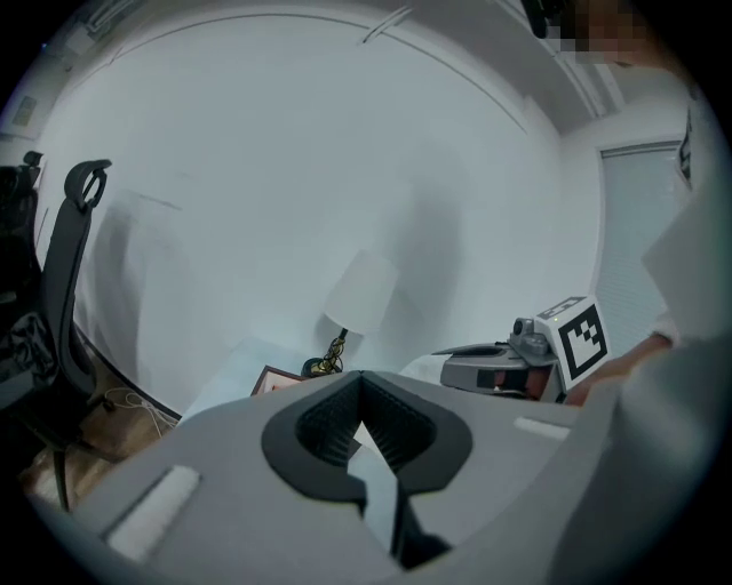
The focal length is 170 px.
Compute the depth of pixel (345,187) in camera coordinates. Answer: Looks like 0.464 m.
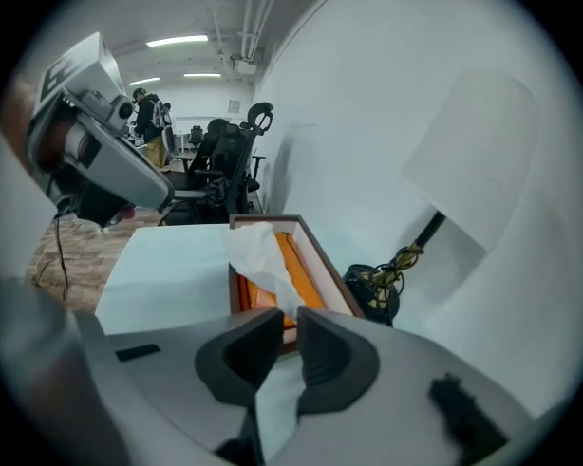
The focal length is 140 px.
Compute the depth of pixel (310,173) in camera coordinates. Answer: Looks like 0.662 m.
